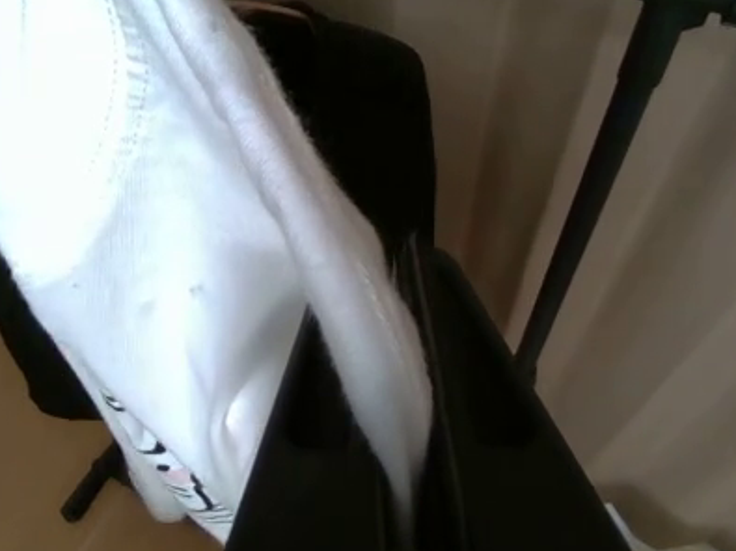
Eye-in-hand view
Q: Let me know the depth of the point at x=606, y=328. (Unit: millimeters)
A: 817 millimeters from the camera.
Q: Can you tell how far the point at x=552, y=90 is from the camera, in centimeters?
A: That's 61.2 centimeters.
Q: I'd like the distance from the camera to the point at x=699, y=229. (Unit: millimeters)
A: 648 millimeters, roughly.
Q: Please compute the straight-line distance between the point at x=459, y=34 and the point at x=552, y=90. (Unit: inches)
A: Best guess: 4.3 inches.
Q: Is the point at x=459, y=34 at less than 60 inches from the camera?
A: Yes
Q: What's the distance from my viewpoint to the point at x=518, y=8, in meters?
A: The depth is 0.565 meters.
